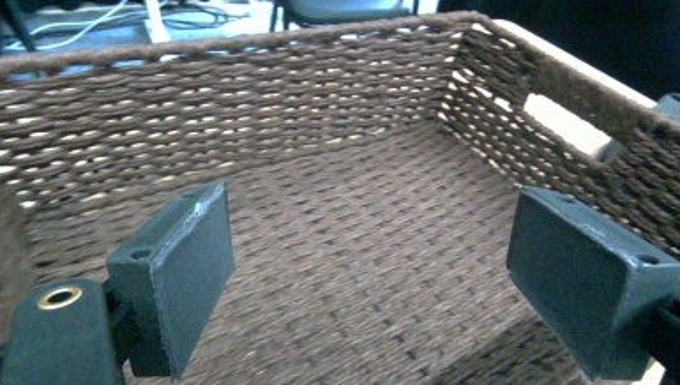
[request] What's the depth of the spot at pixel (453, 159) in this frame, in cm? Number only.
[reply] 37.4
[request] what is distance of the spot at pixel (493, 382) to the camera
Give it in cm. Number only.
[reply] 22.5
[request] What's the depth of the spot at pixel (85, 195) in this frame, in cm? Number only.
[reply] 26.3
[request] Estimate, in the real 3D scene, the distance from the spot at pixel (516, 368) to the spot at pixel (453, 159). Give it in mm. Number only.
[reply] 198
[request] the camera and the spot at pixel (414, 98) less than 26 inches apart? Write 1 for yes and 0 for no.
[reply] 1
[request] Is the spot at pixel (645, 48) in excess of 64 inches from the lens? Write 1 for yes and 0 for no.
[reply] 0
